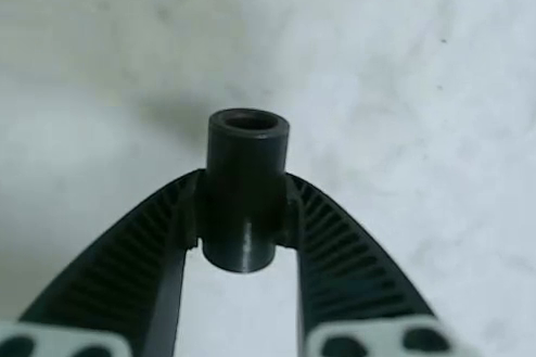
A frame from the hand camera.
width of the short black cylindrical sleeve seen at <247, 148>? 2.0 cm
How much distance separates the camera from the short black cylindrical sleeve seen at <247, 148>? 11.2 cm
